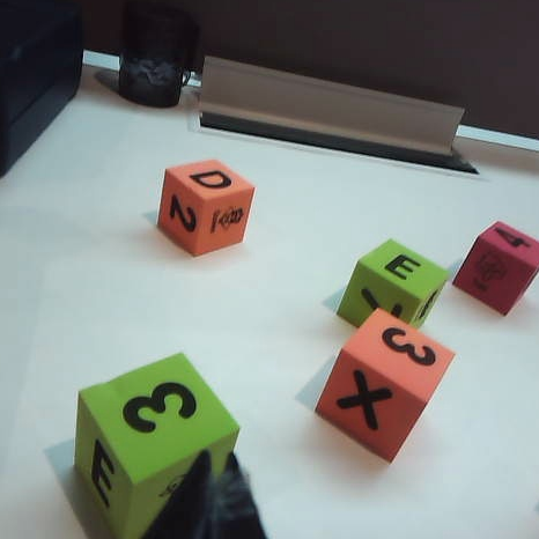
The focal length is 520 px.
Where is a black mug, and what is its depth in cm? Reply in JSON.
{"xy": [156, 53], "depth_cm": 60.3}
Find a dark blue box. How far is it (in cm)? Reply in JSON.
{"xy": [5, 78], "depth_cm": 38.9}
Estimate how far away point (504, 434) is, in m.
0.330
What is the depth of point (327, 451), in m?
0.288
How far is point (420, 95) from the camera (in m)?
0.754
